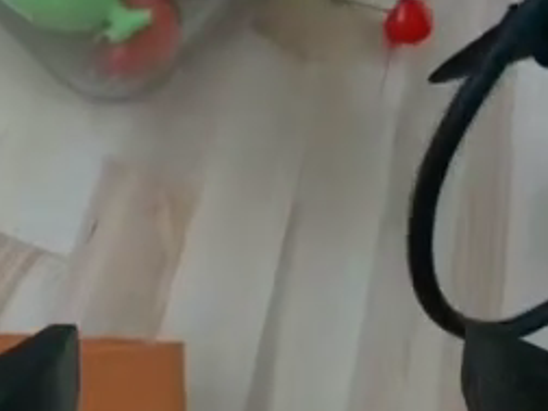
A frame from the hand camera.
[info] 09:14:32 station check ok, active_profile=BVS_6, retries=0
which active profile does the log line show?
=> the active profile is BVS_6.
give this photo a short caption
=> wood-grain tabletop seen from a gripper camera
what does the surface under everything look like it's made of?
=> light wood or wood-look laminate
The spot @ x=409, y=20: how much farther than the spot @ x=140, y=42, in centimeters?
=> 8.6
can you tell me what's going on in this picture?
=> a gripper's dark tips hover over a pale wood-grain surface with a clear container of green and red items, a small shiny red thing, an orange item and a curved black cable around the edges.
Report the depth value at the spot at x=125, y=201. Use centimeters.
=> 29.3
